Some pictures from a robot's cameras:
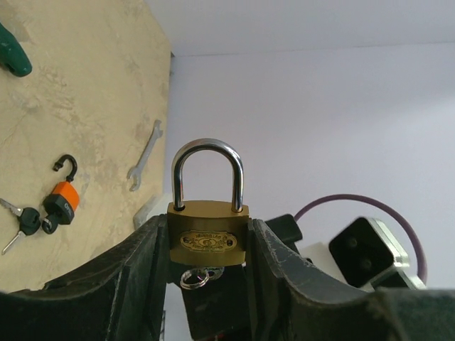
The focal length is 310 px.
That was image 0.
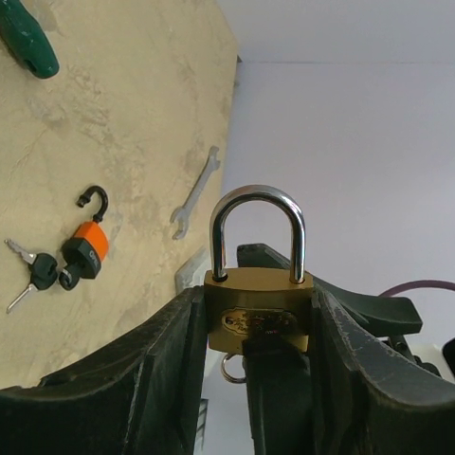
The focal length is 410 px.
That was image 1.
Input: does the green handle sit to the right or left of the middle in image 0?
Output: left
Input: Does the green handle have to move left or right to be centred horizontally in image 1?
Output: right
